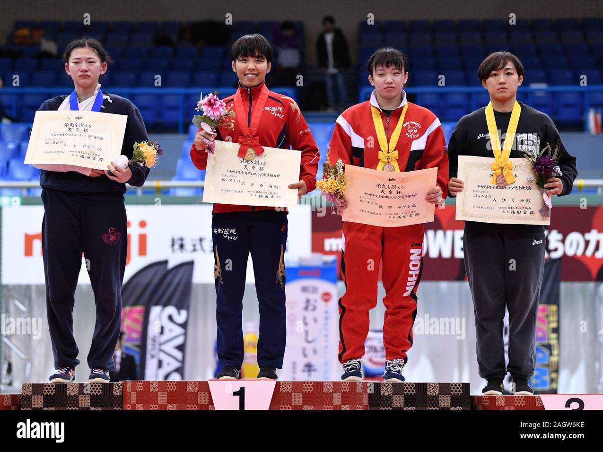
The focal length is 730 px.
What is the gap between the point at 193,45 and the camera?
43.0ft

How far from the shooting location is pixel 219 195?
382 cm

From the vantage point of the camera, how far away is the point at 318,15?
1426 centimetres

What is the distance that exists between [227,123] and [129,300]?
342 centimetres

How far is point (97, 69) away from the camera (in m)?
3.91

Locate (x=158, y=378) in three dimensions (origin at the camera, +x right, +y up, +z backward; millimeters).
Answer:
(-1326, -1411, -6717)

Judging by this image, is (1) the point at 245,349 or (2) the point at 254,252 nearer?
(2) the point at 254,252

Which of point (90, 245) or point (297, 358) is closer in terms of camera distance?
point (90, 245)

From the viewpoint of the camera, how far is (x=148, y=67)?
12.1 m

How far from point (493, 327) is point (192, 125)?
22.9 feet

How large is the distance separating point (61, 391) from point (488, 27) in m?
11.9

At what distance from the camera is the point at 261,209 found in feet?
12.7

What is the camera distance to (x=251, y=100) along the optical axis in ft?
12.9

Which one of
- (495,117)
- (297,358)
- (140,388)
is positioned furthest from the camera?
(297,358)

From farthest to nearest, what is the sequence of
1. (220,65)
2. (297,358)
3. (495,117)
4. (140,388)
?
(220,65) > (297,358) > (495,117) > (140,388)

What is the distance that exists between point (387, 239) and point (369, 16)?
10657mm

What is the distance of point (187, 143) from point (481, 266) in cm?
584

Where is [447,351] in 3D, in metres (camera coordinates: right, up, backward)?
(1.34, -1.16, -6.69)

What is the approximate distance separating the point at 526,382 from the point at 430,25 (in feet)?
35.8

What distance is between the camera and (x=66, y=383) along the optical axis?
335 cm

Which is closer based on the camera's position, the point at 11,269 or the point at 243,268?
the point at 243,268

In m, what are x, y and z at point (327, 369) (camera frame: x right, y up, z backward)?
(0.22, -1.24, -6.27)

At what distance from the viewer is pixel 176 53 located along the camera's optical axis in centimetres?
1261
